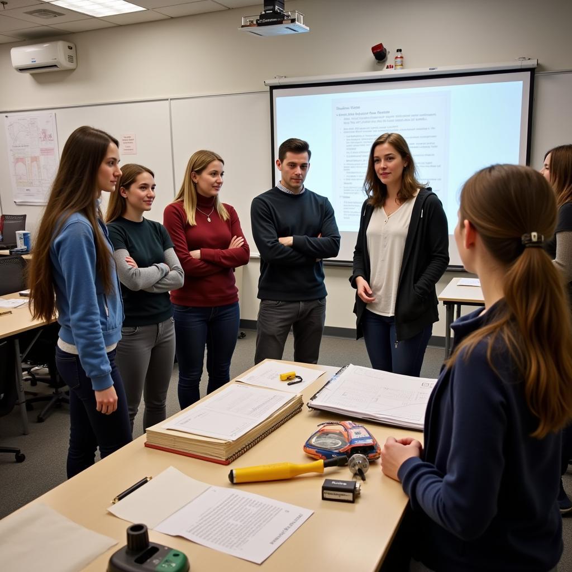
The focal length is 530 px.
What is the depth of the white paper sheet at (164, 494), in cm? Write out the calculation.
Edges: (107, 510), (209, 485)
True size across the view ≈ 21.9 cm
Apparent size = sqrt((209 - 107)^2 + (510 - 485)^2) = 105 px
Depth = focal length * true size / apparent size = 530 * 21.9 / 105 = 110.5 cm
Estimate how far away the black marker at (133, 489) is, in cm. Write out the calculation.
Edges: (111, 502), (151, 476)
True size across the view ≈ 10.2 cm
Apparent size = sqrt((151 - 111)^2 + (502 - 476)^2) = 48 px
Depth = focal length * true size / apparent size = 530 * 10.2 / 48 = 112.6 cm
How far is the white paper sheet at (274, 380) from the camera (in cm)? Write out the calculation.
Edges: (237, 380), (324, 371)
True size across the view ≈ 30.3 cm
Apparent size = sqrt((324 - 237)^2 + (380 - 371)^2) = 87 px
Depth = focal length * true size / apparent size = 530 * 30.3 / 87 = 184.6 cm
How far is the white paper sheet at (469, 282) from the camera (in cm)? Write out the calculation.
Edges: (457, 282), (480, 284)
True size across the view ≈ 15.6 cm
Apparent size = sqrt((480 - 457)^2 + (284 - 282)^2) = 23 px
Depth = focal length * true size / apparent size = 530 * 15.6 / 23 = 359.5 cm
